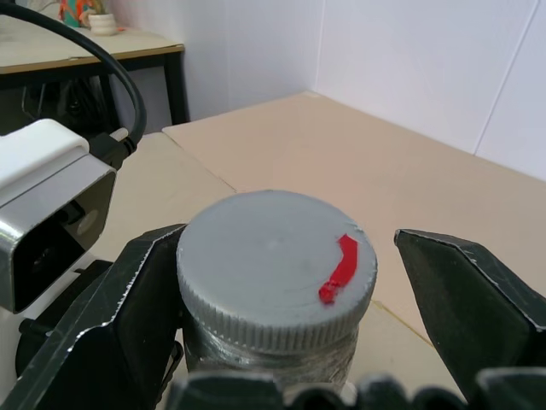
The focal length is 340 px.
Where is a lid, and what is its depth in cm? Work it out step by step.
Pixel: (275, 266)
Edges: (178, 272), (375, 272)
Apparent size = 375 − 178 = 197 px
Actual size ≈ 4.4 cm
Depth = focal length × actual size ÷ apparent size = 340 × 4.4 ÷ 197 = 7.6 cm
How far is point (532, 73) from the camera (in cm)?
48.7
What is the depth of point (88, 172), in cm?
11.2
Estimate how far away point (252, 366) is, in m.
0.07
